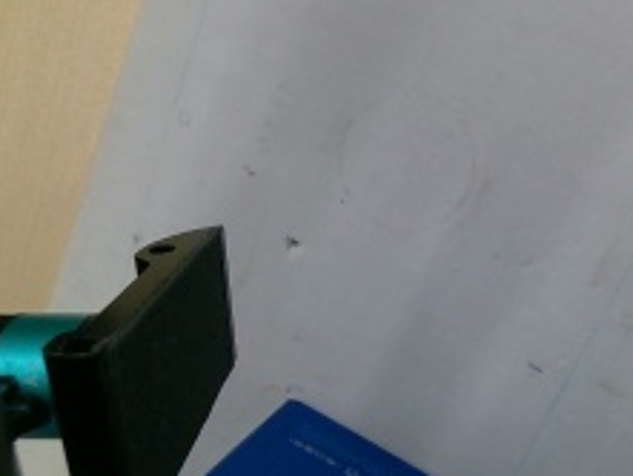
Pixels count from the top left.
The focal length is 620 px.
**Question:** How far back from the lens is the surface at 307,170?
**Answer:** 238 millimeters

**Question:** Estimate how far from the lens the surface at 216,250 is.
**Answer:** 115 millimeters

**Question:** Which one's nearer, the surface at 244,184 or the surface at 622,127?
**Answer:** the surface at 622,127

